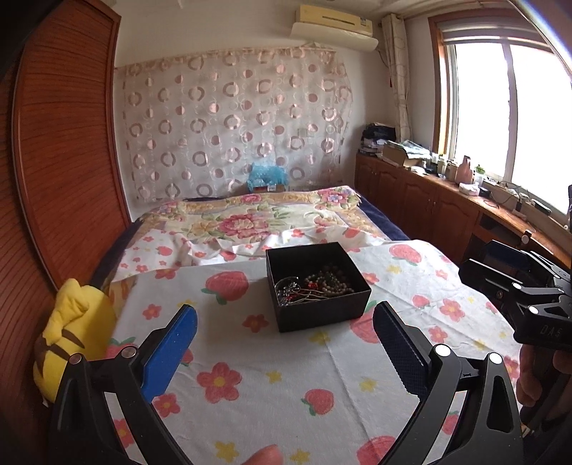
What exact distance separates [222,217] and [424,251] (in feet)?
3.564

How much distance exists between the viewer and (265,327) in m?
0.294

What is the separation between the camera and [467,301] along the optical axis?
0.306 metres

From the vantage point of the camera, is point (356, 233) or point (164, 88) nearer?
point (356, 233)

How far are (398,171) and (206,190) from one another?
1791 millimetres

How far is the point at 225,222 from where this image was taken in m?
1.198

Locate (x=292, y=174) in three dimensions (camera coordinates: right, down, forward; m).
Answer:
(0.064, -0.703, 2.158)

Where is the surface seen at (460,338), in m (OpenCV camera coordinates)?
(0.277, 0.151, 0.243)

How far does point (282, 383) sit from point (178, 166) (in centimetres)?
212.7

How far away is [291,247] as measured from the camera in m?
0.364

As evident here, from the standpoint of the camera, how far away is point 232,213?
4.244 ft

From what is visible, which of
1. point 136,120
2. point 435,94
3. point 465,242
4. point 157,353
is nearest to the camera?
point 157,353

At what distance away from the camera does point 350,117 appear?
6.421ft

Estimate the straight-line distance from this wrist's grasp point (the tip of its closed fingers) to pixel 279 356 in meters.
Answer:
0.164

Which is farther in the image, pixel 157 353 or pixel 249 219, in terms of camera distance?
pixel 249 219

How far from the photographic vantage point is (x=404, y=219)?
64.59 inches

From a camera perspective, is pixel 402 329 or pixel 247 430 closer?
pixel 402 329

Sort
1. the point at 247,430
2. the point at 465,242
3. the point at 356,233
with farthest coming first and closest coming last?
the point at 465,242
the point at 356,233
the point at 247,430

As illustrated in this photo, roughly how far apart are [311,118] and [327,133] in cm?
22.7

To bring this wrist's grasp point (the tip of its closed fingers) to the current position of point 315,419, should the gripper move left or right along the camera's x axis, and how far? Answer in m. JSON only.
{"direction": "right", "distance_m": 0.032}

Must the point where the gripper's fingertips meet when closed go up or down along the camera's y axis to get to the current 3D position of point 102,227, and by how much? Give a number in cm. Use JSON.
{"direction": "up", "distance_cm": 11.5}

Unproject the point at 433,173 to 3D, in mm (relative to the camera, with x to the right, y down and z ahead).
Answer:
(1247, -591, 1487)

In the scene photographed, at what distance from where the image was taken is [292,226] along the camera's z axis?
3.760 feet

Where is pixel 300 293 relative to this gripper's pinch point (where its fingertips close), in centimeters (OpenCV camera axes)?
(2.2, 3.9, 19.0)

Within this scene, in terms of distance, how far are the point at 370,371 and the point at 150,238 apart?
3.503ft

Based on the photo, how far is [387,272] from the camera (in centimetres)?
39.3

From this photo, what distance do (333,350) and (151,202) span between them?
2285mm
